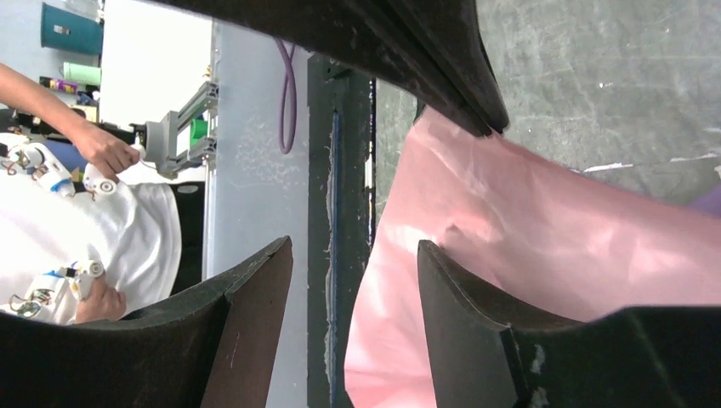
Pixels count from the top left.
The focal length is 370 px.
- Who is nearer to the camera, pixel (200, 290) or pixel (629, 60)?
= pixel (200, 290)
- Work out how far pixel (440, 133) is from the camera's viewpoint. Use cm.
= 13.6
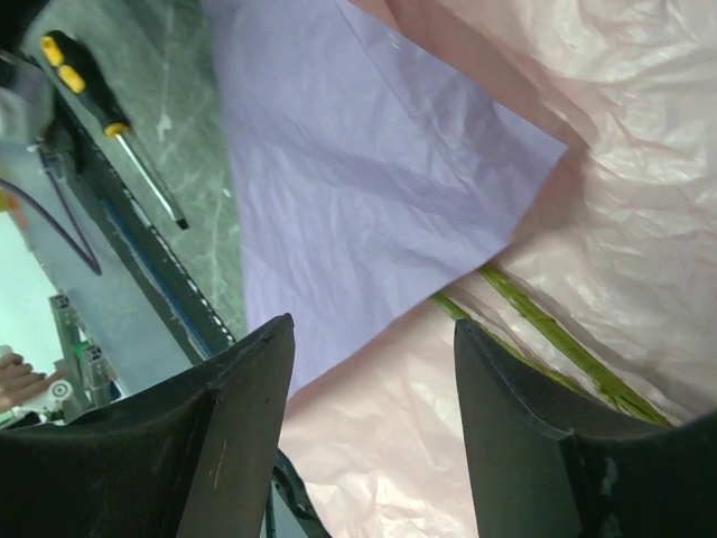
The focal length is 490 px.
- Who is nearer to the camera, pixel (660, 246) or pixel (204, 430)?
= pixel (204, 430)
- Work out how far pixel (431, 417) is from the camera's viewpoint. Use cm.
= 26.6
